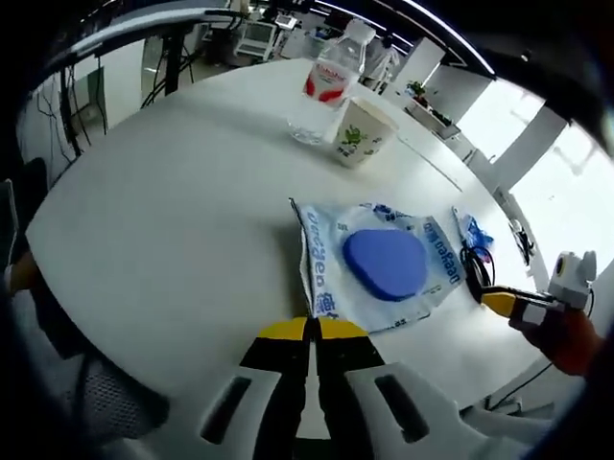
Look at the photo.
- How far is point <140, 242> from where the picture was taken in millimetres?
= 108
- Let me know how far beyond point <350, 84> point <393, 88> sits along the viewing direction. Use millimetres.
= 2196
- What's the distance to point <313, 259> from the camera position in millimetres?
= 149
